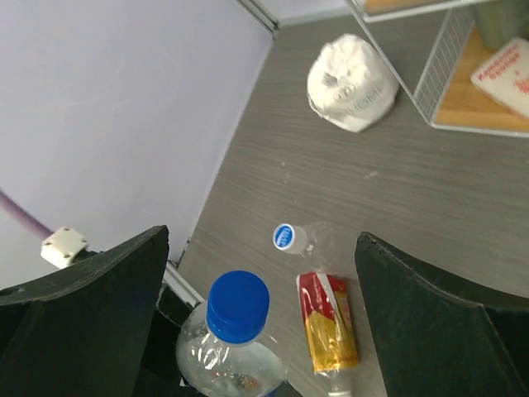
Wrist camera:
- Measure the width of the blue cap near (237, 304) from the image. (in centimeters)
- about 2.9cm
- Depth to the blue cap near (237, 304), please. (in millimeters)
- about 151mm
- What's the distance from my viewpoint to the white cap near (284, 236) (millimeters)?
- about 349mm
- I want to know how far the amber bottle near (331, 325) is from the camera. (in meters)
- about 0.450m
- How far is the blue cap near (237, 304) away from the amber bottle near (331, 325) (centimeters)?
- about 34.2cm
